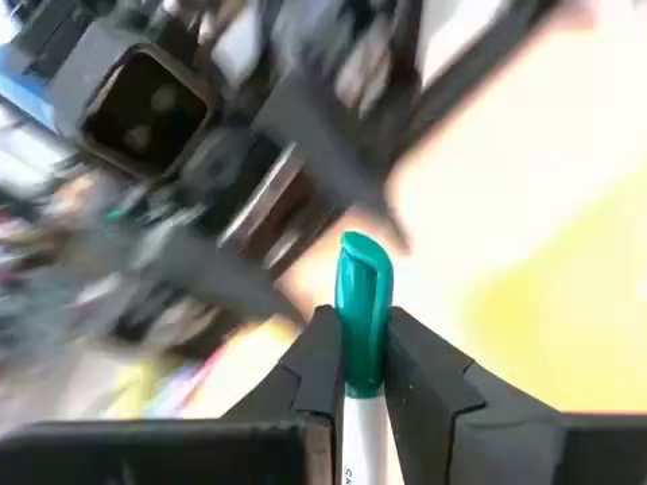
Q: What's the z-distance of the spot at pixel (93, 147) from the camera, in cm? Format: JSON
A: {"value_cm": 15.9}
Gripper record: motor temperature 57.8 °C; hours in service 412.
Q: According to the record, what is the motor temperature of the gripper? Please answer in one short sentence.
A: The motor temperature of the gripper is 57.8 °C.
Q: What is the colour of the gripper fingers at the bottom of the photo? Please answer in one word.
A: Black
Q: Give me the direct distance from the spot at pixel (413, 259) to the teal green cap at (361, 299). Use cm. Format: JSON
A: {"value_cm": 35.0}
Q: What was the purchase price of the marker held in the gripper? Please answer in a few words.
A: Cannot tell from the photo.
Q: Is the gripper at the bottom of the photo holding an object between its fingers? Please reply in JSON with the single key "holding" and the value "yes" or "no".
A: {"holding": "yes"}
